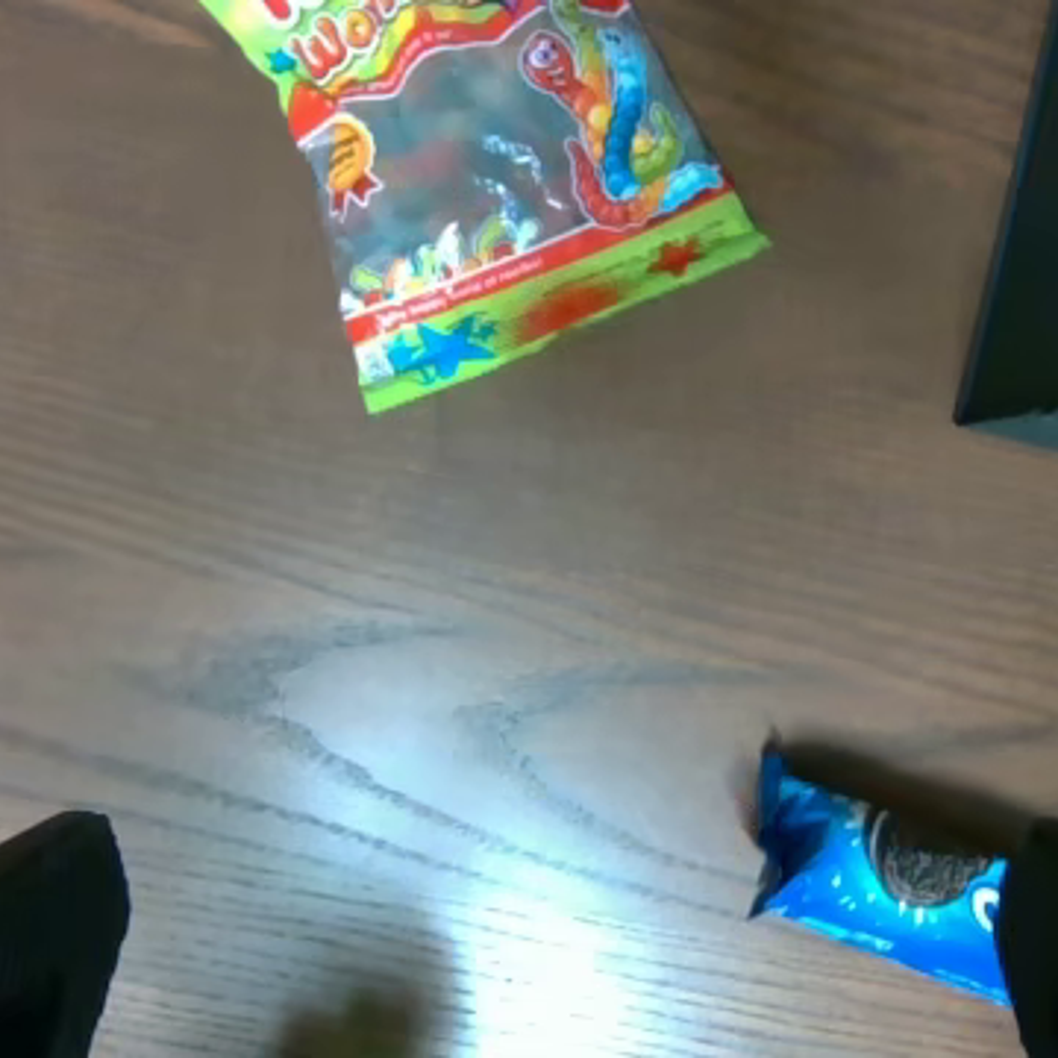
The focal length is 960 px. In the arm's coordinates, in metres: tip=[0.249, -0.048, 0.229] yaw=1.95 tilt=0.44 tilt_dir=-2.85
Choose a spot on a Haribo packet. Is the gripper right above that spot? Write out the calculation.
Haribo packet: at (530, 204)
Going straight down, the gripper lands at: (521, 616)
Gap right in the image ≈ 0.001 m
Gap up in the image ≈ 0.133 m
Image right, in the arm's axes = (cos(yaw), sin(yaw)) = (cos(1.95), sin(1.95)) = (-0.370, 0.929)
Image up, in the arm's axes = (-sin(yaw), cos(yaw)) = (-0.929, -0.370)
Move = gap right × image right + gap up × image up = 0.001 × (-0.370, 0.929) + 0.133 × (-0.929, -0.370) = (-0.124, -0.048) m
New position = tip + move = (0.249, -0.048) + (-0.124, -0.048) = (0.125, -0.096) m
Distance to move = √((-0.124)² + (-0.048)²) = 0.133 m
Lined up (within 0.02 m)? 0.133 ≥ 0.02, so no
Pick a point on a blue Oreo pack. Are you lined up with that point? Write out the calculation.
Blue Oreo pack: at (883, 886)
Going straight down, the gripper lands at: (521, 616)
Gap right in the image ≈ 0.115 m
Gap up in the image ≈ -0.079 m
Image right, in the arm's axes = (cos(yaw), sin(yaw)) = (cos(1.95), sin(1.95)) = (-0.370, 0.929)
Image up, in the arm's axes = (-sin(yaw), cos(yaw)) = (-0.929, -0.370)
Move = gap right × image right + gap up × image up = 0.115 × (-0.370, 0.929) + (-0.079) × (-0.929, -0.370) = (0.031, 0.136) m
New position = tip + move = (0.249, -0.048) + (0.031, 0.136) = (0.280, 0.088) m
Distance to move = √(0.031² + 0.136²) = 0.139 m
Lined up (within 0.02 m)? 0.139 ≥ 0.02, so no
